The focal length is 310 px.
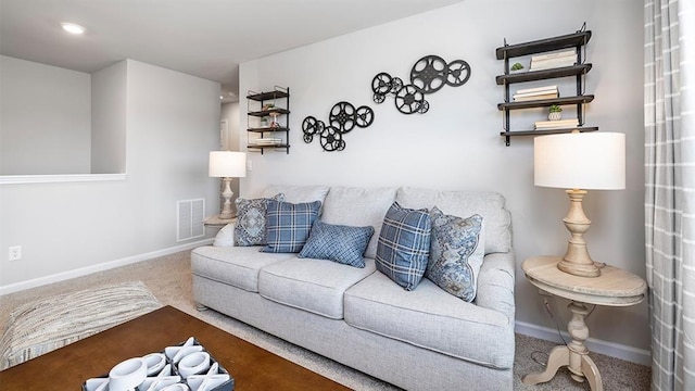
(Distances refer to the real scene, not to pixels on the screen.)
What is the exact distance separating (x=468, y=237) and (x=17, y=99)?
493 cm

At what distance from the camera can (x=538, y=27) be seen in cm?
205

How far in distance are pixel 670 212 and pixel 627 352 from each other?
103 centimetres

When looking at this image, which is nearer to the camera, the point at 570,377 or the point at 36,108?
the point at 570,377

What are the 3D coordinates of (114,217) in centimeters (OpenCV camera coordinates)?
(-267, 26, 355)

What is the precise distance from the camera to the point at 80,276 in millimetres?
3238

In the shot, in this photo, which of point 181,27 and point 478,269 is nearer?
point 478,269

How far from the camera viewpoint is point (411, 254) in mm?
1687

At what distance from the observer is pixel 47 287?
295 cm

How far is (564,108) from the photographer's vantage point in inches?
78.5

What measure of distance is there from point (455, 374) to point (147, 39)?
3742mm

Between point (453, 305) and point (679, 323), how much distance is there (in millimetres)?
900

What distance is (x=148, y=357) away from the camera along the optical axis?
0.97m

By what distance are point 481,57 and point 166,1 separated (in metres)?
2.38

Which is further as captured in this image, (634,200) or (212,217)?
(212,217)

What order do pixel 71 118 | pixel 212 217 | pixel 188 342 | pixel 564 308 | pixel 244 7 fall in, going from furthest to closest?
pixel 71 118, pixel 212 217, pixel 244 7, pixel 564 308, pixel 188 342

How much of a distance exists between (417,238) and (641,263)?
1.35 m

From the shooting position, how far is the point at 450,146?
2371 mm

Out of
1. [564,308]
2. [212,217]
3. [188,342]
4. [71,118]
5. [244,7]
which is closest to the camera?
[188,342]

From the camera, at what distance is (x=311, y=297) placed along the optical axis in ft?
5.75

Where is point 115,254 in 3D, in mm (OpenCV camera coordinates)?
(-2666, 680, 3562)

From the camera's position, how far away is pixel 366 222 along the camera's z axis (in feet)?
7.50

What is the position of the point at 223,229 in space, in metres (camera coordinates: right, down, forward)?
(-1.04, 0.29, 2.59)
